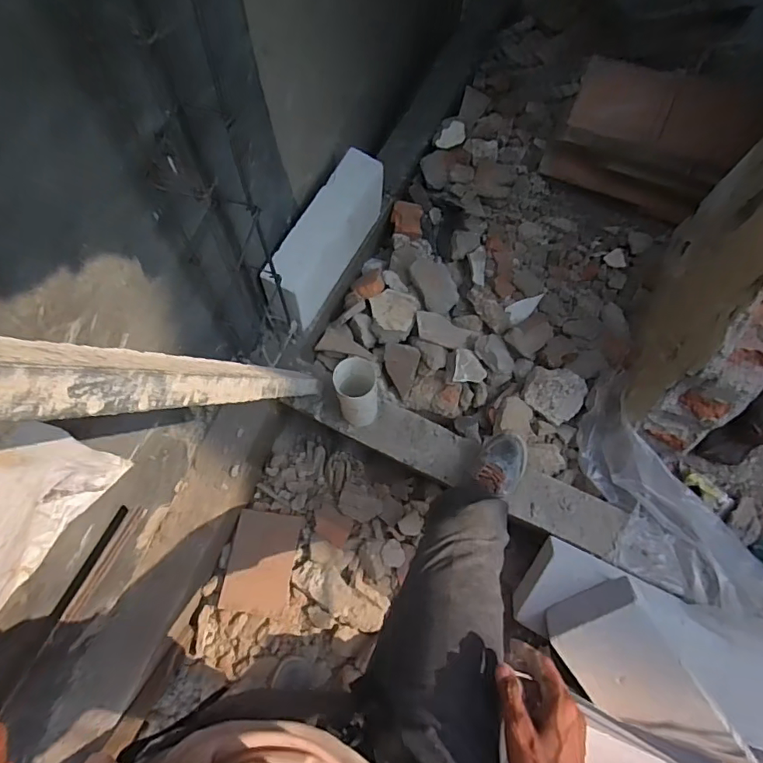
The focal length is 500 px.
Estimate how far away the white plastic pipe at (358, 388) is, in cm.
116.8
